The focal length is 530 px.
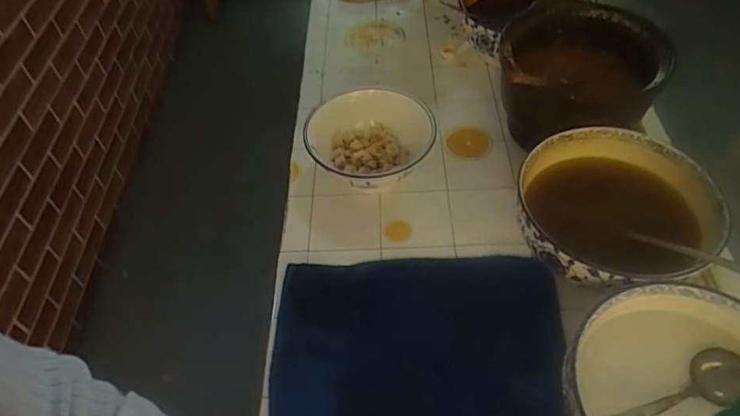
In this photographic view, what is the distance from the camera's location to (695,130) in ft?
3.13

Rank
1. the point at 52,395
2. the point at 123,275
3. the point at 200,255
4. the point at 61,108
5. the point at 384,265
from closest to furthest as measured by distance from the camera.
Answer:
the point at 52,395 < the point at 384,265 < the point at 61,108 < the point at 123,275 < the point at 200,255

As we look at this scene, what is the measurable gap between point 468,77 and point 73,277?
3.917 ft

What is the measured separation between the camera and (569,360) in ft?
1.67

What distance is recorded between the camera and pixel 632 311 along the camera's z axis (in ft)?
1.84

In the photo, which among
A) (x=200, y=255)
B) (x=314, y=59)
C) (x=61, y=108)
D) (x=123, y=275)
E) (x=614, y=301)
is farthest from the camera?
(x=200, y=255)

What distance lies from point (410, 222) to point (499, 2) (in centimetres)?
50.1

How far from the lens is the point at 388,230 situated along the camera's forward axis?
73.1 cm

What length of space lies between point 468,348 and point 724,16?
730 mm

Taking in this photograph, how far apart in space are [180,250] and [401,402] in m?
1.37

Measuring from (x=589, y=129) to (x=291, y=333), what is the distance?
0.46 meters

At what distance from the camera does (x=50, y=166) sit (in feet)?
4.47

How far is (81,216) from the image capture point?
149.0cm

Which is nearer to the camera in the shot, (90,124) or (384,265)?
(384,265)

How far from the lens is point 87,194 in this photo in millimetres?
1537

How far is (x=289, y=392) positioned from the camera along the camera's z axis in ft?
1.97

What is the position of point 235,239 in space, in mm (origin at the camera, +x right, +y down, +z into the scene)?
(-484, 113, 1889)

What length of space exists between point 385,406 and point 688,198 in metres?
0.46

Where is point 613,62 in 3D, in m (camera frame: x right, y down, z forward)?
(0.355, -0.212, 0.767)

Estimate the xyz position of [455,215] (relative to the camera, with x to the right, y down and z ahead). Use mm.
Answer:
(121, 11, 745)

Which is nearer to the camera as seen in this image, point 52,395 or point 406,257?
point 52,395

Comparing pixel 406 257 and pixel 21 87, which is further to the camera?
pixel 21 87

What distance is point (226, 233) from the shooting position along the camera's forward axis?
1879mm
